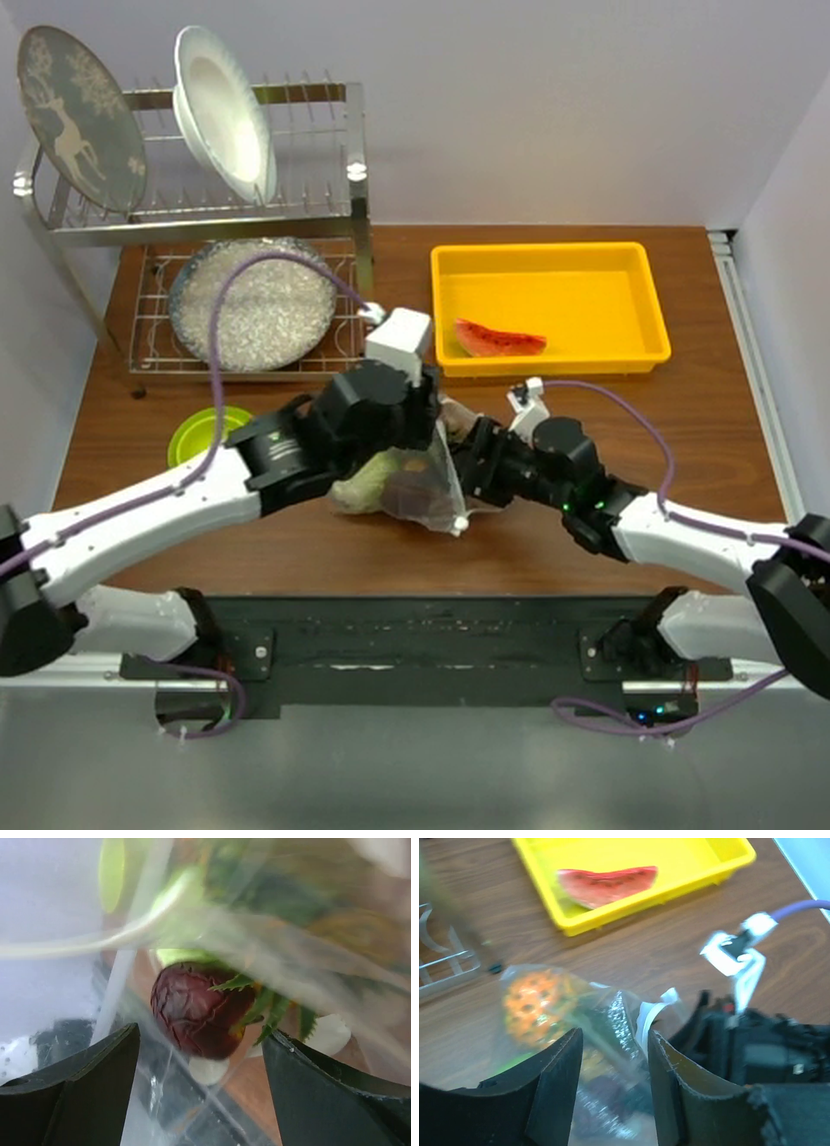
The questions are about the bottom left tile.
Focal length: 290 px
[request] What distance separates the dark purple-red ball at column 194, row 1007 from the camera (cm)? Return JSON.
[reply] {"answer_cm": 16.1}
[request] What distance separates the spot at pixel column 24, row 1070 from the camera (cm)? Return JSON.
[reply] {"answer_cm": 38.1}
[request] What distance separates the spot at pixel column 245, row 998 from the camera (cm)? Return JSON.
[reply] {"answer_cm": 17.1}
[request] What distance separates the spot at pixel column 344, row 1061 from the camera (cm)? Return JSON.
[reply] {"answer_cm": 19.3}
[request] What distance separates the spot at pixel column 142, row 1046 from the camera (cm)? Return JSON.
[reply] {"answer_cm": 46.9}
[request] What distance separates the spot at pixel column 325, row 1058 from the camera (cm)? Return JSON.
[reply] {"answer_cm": 9.7}
